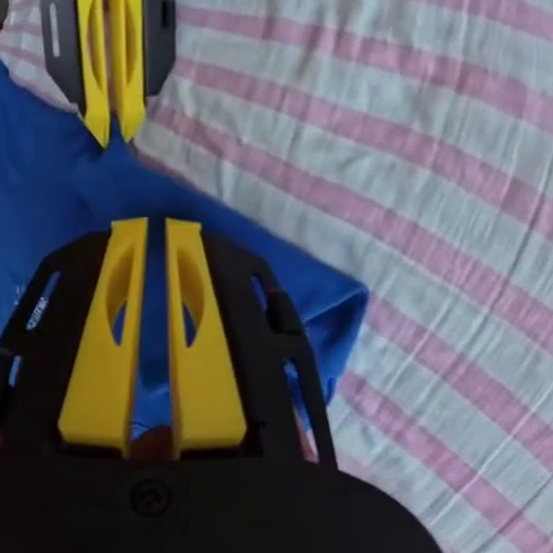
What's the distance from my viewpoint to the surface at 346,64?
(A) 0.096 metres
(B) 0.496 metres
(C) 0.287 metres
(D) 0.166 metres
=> D
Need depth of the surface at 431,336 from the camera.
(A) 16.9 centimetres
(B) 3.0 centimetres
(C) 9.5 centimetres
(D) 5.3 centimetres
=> A
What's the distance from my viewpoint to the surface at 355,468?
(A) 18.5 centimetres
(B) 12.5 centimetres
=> A
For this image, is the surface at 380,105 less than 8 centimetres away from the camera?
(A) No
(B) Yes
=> A
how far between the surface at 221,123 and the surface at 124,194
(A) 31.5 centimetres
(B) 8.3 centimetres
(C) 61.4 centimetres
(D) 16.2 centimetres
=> B
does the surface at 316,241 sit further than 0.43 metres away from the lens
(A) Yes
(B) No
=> B
